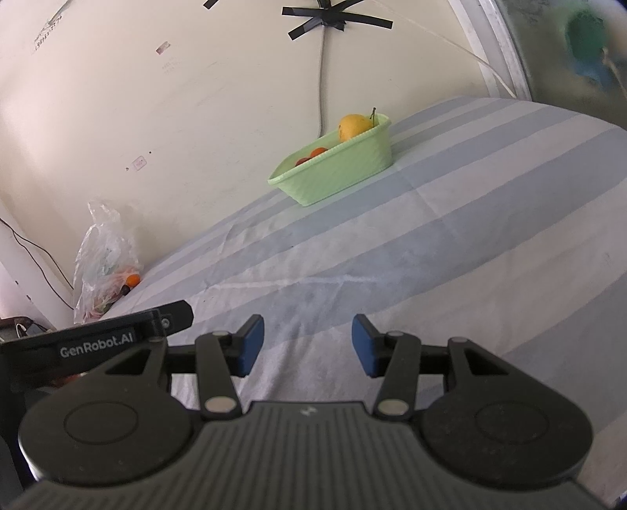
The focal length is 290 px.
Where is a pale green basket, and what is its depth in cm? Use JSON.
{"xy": [351, 162], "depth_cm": 32.5}
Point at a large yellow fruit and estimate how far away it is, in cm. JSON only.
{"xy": [353, 124], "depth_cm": 38.8}
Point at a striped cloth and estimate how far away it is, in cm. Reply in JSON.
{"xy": [490, 234], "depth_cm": 16.3}
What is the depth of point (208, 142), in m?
0.538
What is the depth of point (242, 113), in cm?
51.1
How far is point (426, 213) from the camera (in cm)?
21.9
